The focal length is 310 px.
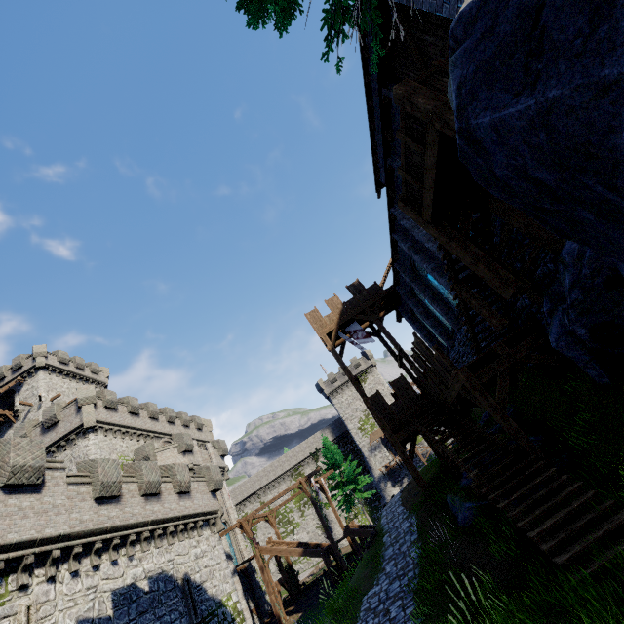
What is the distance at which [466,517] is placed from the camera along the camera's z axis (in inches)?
387

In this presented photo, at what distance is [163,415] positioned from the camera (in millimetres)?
37344

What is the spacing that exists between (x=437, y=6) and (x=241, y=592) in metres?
37.1

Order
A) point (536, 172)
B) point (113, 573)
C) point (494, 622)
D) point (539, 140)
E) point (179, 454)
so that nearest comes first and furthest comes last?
1. point (539, 140)
2. point (536, 172)
3. point (494, 622)
4. point (113, 573)
5. point (179, 454)

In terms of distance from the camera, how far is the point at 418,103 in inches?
236

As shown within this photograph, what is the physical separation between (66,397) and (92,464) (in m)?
33.3

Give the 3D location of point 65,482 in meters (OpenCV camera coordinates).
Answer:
(-10.97, 7.58, 13.90)

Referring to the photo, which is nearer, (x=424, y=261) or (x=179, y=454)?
(x=424, y=261)

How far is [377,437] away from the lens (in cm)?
4978

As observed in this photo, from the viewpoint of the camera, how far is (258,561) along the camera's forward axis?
25.6 meters

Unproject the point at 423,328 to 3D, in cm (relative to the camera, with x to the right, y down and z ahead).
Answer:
(862, 124, 2408)

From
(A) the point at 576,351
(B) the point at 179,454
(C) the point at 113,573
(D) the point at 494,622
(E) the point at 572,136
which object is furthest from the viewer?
(B) the point at 179,454

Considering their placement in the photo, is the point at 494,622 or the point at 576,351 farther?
the point at 576,351

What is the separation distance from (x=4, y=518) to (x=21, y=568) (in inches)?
73.3

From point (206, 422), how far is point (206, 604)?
2980 centimetres

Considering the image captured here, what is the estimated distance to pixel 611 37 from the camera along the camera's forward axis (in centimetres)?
166

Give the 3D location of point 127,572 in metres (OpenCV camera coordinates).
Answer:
(-8.63, 12.18, 14.57)

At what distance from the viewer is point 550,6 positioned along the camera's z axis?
1.85 meters

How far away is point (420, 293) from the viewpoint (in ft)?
64.5

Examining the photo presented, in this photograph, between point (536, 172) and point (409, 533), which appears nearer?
point (536, 172)

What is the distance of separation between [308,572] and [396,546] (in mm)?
38007

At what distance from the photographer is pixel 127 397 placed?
32.9m

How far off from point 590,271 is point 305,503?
55.8 meters
